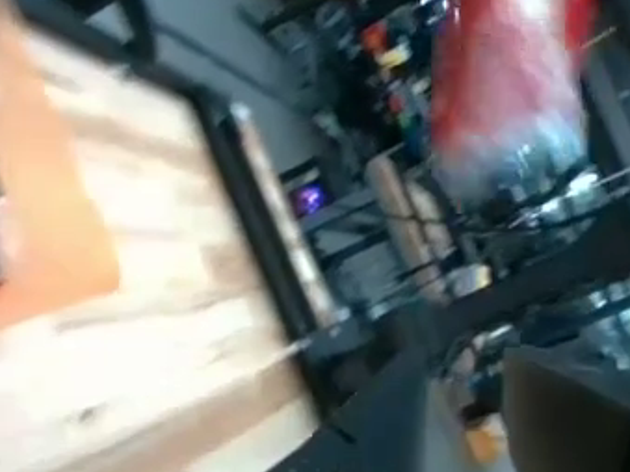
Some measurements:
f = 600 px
For the spot at (54, 166) versus the spot at (127, 155), closer to the camera is the spot at (54, 166).
Relative to the spot at (77, 181), the spot at (266, 329) is further back by 308 mm.
The distance between the camera and the spot at (15, 214) comes out to 361 mm.
Taking depth into account, the spot at (186, 329) and the spot at (266, 329) are 155 mm apart.
From the lens, the spot at (186, 329) is about 542 mm away.
